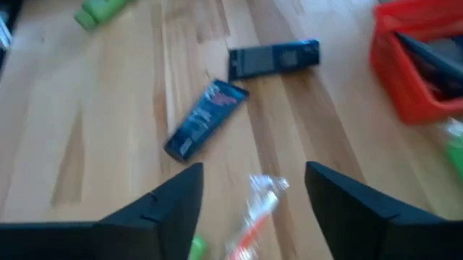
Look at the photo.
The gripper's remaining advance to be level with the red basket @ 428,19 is 162mm.
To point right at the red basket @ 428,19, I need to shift 181mm right and 78mm up.
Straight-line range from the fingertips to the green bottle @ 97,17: 337mm.
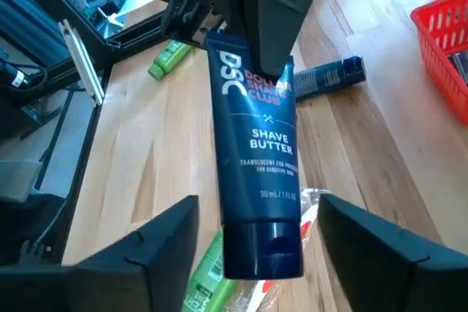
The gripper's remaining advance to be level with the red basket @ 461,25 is 192mm.
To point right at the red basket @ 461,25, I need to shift 199mm right and 79mm up.
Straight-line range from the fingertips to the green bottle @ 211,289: 158mm.
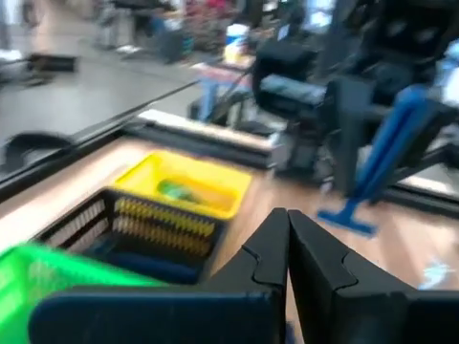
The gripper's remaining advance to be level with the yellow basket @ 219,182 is 335mm.
